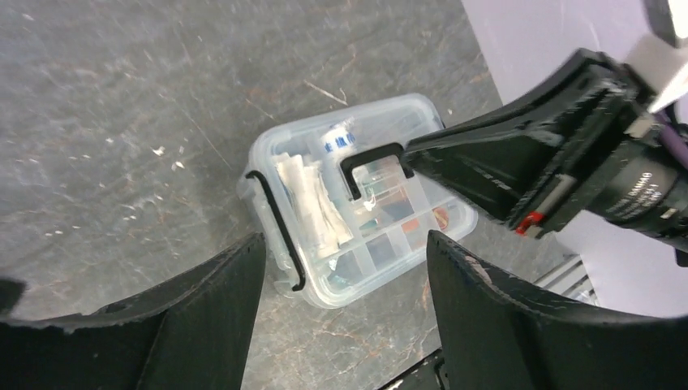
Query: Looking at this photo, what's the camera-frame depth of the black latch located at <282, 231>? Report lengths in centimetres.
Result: Its depth is about 29.1 centimetres.
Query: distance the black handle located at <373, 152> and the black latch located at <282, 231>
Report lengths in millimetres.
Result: Around 118 millimetres, point to point.
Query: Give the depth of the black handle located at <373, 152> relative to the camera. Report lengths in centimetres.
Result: 34.2 centimetres, roughly.
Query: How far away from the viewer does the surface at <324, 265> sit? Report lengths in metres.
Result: It's 0.299 metres away.
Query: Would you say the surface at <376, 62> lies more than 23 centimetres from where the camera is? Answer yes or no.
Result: Yes
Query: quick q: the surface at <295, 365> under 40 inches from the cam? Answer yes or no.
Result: Yes
